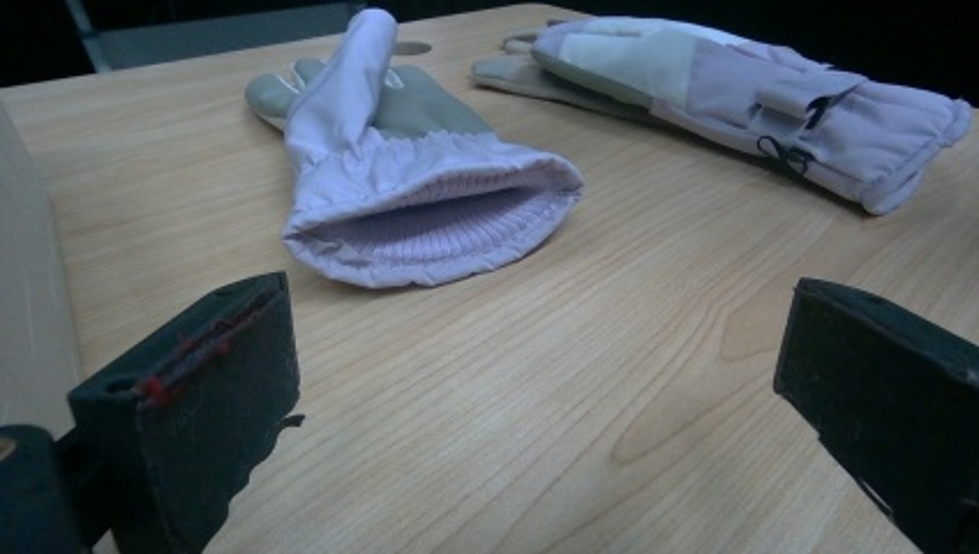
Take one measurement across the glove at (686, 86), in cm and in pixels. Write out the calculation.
Physical span ≈ 22.9 cm
Edges: (535, 41), (928, 160)
Span in pixels = √((928 − 535)² + (160 − 41)²) = 411 px
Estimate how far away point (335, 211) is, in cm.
17.8
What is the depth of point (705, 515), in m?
0.13
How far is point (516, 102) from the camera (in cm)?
35.5
